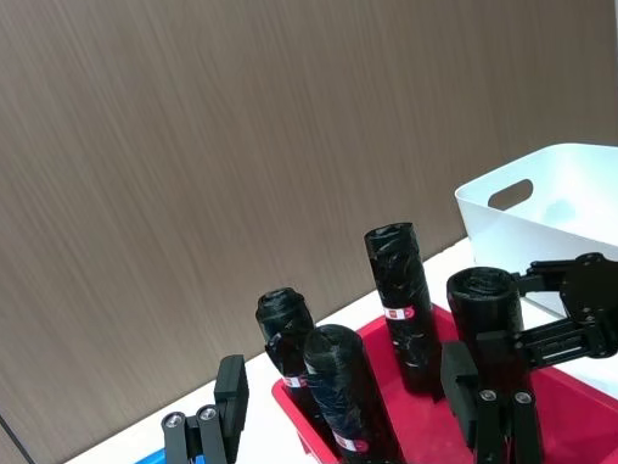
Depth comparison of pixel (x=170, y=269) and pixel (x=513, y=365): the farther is pixel (x=170, y=269).
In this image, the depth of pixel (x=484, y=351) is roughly thirty centimetres.
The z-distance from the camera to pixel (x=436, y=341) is forty-five centimetres.
